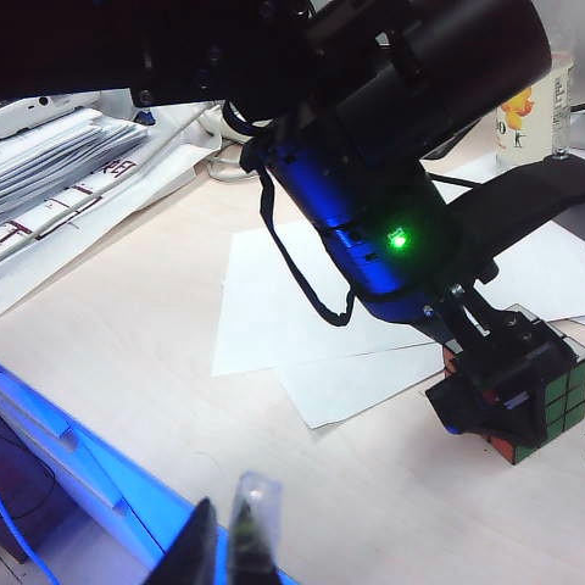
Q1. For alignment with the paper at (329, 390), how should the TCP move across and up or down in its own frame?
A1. 1.7 inches to the right, 7.5 inches down

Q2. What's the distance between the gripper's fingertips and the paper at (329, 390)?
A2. around 12.4 inches

